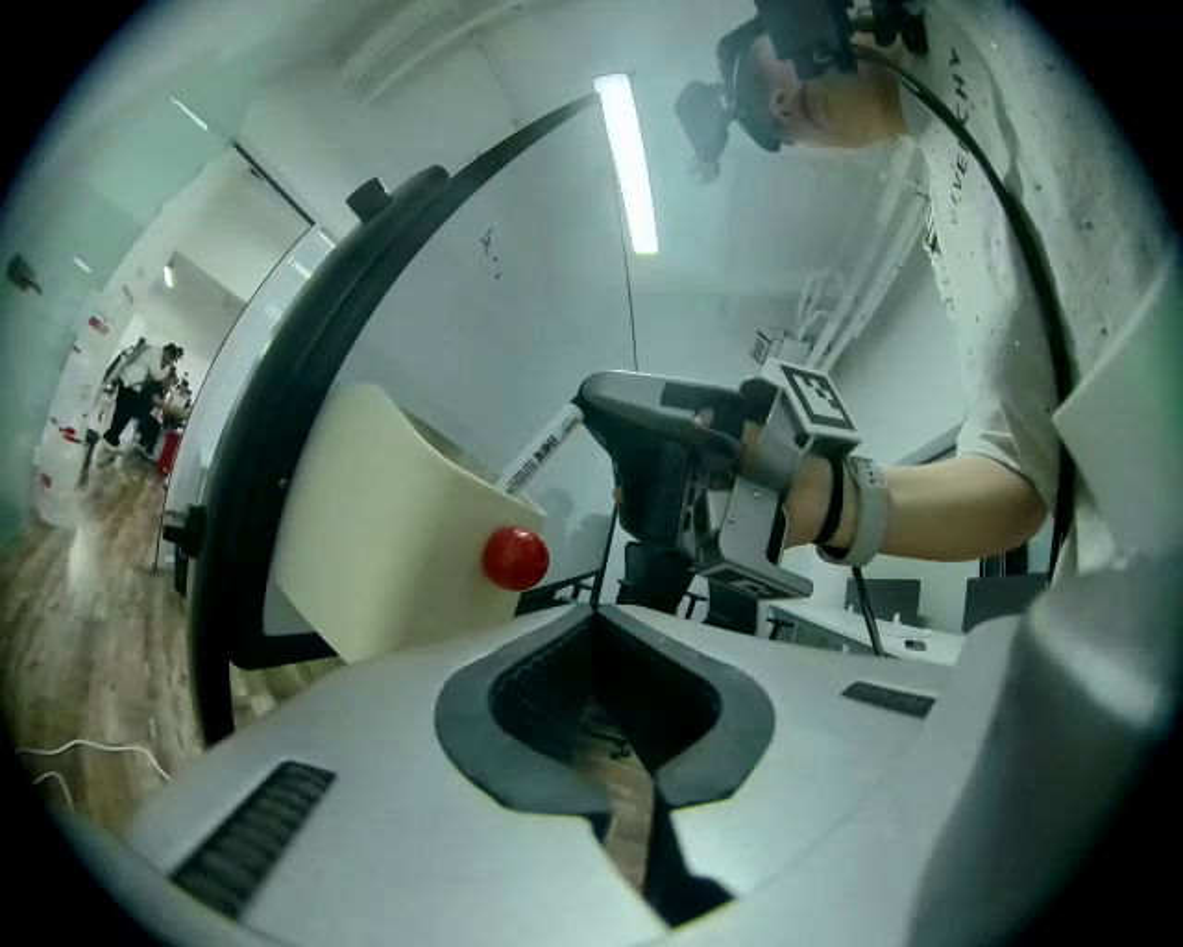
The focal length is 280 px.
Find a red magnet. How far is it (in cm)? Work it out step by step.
Location: (514, 561)
Edges: (487, 544), (544, 573)
Span in the image = sqrt((544 - 487)**2 + (573 - 544)**2) = 64 px
Actual span ~ 3.0 cm
Depth = focal length * actual span / span in the image = 280 * 3.0 / 64 = 13.1 cm
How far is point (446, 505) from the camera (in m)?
0.095
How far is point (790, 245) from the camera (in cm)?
177.3
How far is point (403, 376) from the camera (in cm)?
17.3
